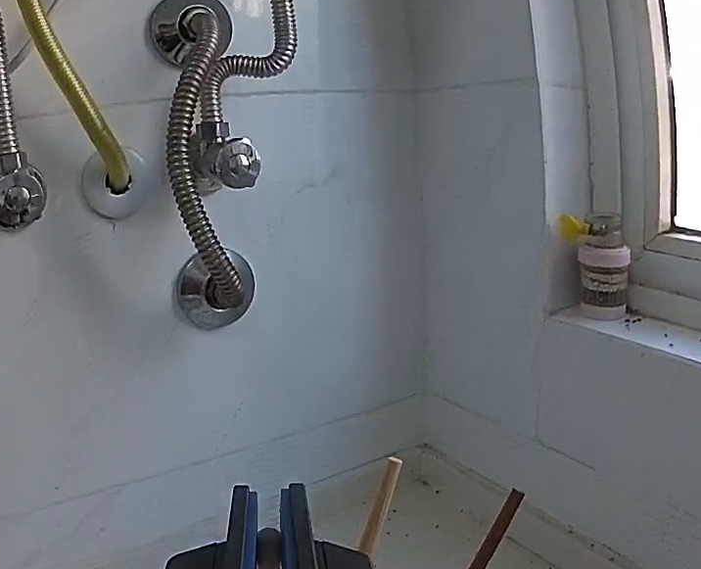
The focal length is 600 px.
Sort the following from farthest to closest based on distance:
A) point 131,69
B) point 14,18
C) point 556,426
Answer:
point 556,426 → point 131,69 → point 14,18

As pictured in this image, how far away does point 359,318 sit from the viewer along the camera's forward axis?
558 millimetres

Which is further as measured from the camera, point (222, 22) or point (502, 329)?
point (502, 329)

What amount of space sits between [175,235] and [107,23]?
0.174 metres

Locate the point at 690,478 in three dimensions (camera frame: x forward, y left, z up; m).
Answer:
(0.370, -0.252, -0.129)

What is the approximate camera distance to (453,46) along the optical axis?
0.502 m

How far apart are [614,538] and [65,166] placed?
0.514 metres

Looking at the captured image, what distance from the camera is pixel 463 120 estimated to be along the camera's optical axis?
0.514m

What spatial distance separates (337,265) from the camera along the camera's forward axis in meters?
0.534

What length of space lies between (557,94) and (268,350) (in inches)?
12.72

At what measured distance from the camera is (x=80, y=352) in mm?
418

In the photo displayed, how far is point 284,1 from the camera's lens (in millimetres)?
399

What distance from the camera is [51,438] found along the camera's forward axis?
0.413 meters

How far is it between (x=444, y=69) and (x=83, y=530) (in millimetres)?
511

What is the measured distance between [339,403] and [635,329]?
0.280 meters

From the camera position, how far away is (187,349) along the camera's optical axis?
46.7 centimetres

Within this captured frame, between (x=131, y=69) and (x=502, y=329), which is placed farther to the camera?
(x=502, y=329)

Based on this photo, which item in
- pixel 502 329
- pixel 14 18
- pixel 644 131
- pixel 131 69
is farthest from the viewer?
pixel 502 329

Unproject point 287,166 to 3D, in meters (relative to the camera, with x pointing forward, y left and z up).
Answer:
(0.492, 0.050, 0.098)

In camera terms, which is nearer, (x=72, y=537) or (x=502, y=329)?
(x=72, y=537)

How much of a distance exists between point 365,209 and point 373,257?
0.149ft

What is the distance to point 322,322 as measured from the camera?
1.758ft

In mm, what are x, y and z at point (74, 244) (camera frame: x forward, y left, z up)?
(404, 197, 33)
